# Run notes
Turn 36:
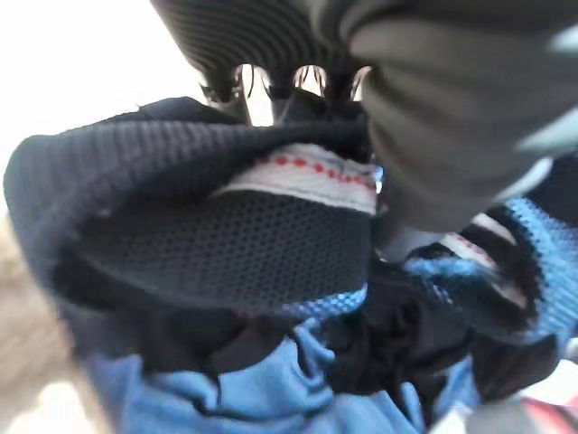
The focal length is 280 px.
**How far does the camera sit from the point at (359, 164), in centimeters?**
around 8.5 cm

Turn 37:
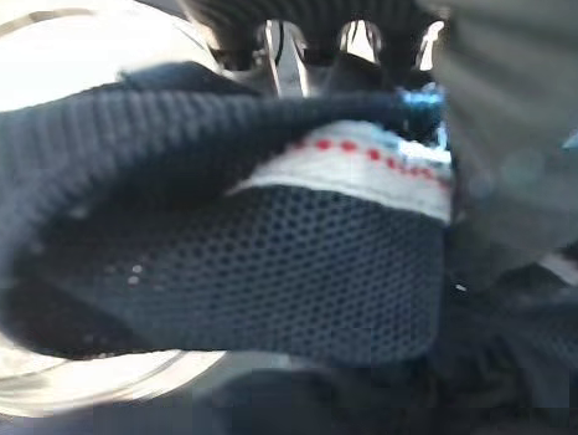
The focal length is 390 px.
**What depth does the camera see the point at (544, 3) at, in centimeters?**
around 3.7 cm

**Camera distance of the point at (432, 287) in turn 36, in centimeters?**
around 7.4 cm

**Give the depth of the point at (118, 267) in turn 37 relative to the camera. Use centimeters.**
around 6.5 cm

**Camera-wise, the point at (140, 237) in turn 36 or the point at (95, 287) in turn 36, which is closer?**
the point at (95, 287) in turn 36

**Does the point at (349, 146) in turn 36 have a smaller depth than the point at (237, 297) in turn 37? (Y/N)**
N

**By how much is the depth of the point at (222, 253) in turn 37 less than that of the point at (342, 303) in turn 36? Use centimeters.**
2.4 cm

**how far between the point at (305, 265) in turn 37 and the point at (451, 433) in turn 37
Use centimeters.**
around 5.2 cm

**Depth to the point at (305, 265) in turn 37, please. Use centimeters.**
around 6.5 cm

